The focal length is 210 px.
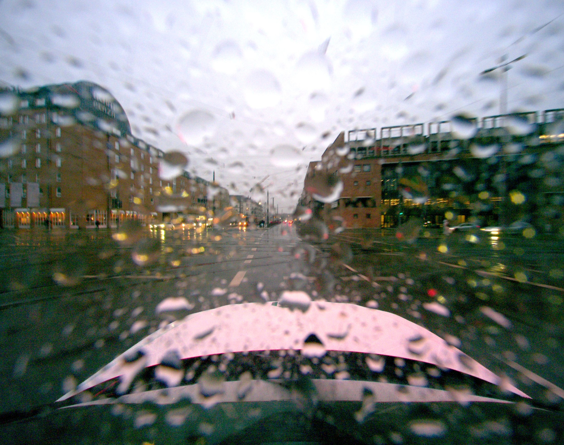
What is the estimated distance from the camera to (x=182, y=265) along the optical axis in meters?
7.56

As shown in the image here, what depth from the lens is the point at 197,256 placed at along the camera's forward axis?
370 inches

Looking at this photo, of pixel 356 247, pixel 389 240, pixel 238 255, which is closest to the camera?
pixel 238 255

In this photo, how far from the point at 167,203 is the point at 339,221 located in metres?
52.1

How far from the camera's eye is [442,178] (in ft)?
120

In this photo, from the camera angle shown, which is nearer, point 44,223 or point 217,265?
point 217,265

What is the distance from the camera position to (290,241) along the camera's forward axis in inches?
634

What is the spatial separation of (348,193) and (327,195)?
50.9 feet

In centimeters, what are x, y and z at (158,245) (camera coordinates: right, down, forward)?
(-834, 155, 1377)

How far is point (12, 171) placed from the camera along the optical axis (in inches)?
1607

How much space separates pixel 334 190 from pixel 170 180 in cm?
5117

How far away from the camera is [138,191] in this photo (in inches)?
2081

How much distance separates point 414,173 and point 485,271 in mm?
37947

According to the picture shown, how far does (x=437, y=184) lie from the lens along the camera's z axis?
3695 cm

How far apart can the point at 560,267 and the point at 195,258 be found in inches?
505

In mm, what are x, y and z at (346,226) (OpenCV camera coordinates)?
(12485, 1087, 43550)

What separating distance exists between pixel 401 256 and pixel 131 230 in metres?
49.6

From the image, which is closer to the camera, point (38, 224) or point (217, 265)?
point (217, 265)

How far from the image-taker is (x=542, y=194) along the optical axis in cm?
3524

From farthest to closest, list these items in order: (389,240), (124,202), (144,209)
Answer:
1. (144,209)
2. (124,202)
3. (389,240)

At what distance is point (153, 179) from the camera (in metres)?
58.5

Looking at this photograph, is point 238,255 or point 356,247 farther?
point 356,247

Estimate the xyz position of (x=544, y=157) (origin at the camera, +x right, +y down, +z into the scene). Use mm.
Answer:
(43072, -10469, 35142)
